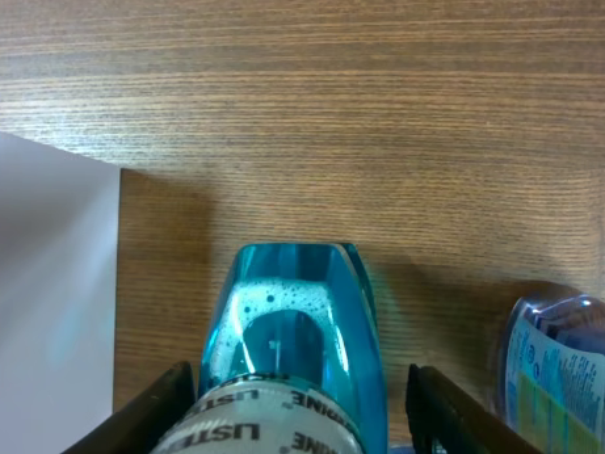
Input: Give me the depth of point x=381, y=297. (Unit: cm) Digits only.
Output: 20.8
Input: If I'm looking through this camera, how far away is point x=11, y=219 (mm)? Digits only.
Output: 162
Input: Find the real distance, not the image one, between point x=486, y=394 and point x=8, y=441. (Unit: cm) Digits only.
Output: 20.2
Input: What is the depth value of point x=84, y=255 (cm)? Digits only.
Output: 20.4
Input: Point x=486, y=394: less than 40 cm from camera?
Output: yes
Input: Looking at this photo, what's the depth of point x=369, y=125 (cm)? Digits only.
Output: 21.2
